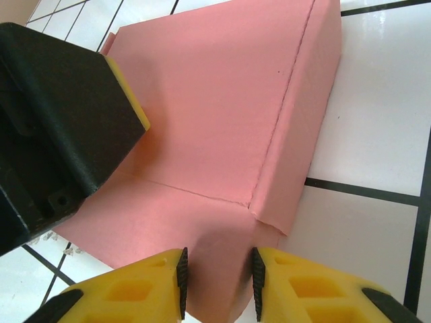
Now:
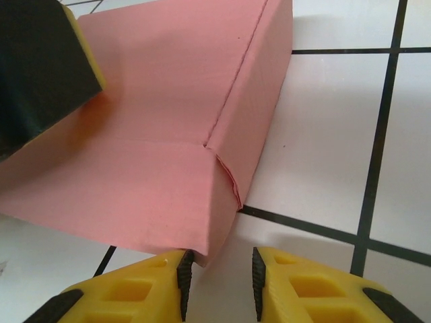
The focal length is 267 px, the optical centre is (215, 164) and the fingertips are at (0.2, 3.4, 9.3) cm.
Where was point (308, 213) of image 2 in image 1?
[369, 179]
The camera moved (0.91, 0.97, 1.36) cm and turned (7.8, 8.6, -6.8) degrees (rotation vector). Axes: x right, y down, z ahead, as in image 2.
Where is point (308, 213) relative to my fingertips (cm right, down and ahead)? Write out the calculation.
Match in image 1: (369, 179)
Lens distortion: small
With the camera's turn undone = (369, 179) rotated by (-7.8, -8.6, 6.8) degrees = (317, 229)
Parallax in y = 229 - 213 = 16 px
Pixels from centre = 229 - 164 = 65 px
Depth = (focal length * move down - pixels from centre * move ahead) / parallax = (267 * 0.97 - 65 * 1.36) / 16 = (258.99 - 88.4) / 16 = 170.59 / 16 = 10.7 cm
Right of the camera = (x - centre x) * depth / focal length = (308 - 215) * 10.7 / 267 = 3.7 cm
Down from the camera = (y - centre y) * depth / focal length = (213 - 164) * 10.7 / 267 = 2.0 cm
Offset = (right, down, depth) - fingertips = (3.7, 2.0, 10.7) - (0.2, 3.4, 9.3) = (3.5, -1.4, 1.4) cm
Between the fingers? no
